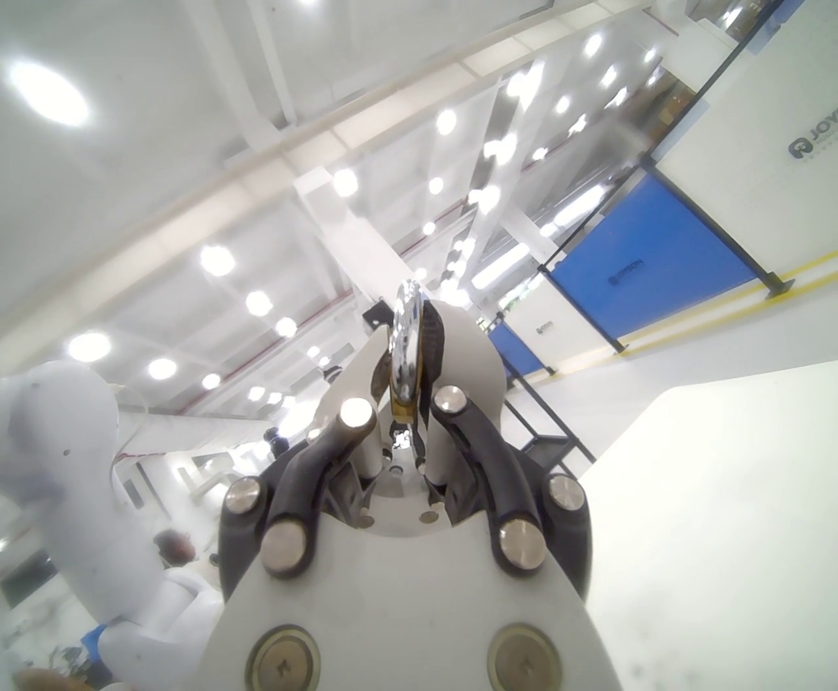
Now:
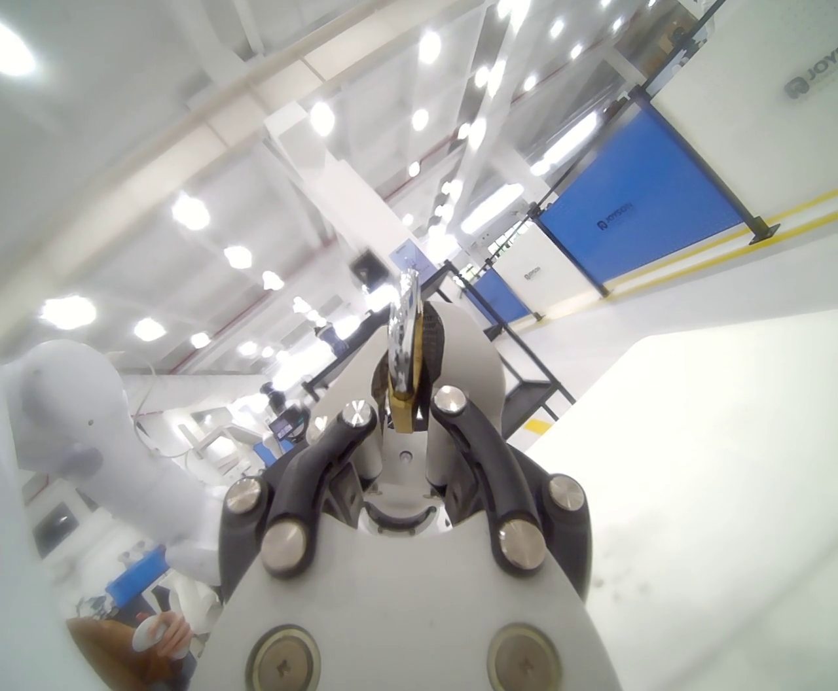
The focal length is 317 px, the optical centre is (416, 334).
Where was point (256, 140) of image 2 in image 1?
[284, 197]
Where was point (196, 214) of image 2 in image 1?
[222, 261]
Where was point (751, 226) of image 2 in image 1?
[765, 282]
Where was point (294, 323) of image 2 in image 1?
[305, 370]
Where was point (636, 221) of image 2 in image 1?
[647, 277]
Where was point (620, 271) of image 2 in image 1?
[634, 327]
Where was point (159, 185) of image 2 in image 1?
[190, 233]
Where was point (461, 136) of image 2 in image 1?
[471, 201]
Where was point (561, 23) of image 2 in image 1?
[567, 101]
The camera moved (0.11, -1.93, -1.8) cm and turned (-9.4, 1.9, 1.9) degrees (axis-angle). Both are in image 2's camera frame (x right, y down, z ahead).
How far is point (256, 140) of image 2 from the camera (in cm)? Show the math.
Match in image 1: (284, 197)
Lens distortion: small
Corrected for the turn = (284, 197) rotated by (9.4, -1.9, -1.9) degrees = (253, 132)
Parallax in y = 132 - 140 = -8 px, too small to triangulate
Depth ≈ 336.1 cm
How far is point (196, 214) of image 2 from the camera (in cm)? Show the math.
Match in image 1: (222, 261)
Lens distortion: too large to triangulate
Depth ≈ 386.6 cm
